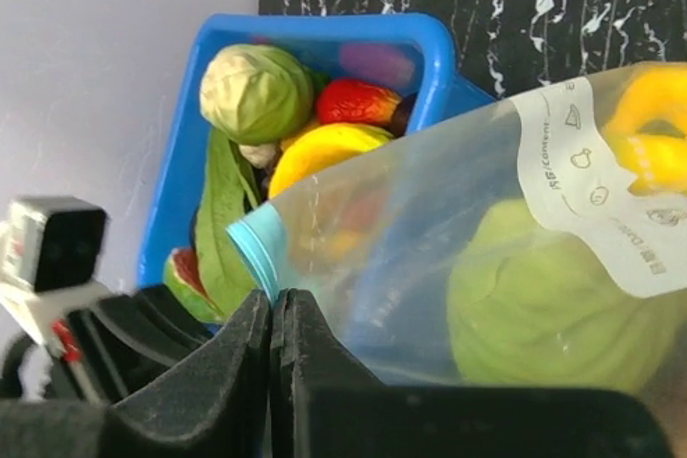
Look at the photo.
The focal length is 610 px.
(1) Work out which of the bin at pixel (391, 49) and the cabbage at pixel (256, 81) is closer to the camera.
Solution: the bin
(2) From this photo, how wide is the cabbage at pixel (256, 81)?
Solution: 9.7 cm
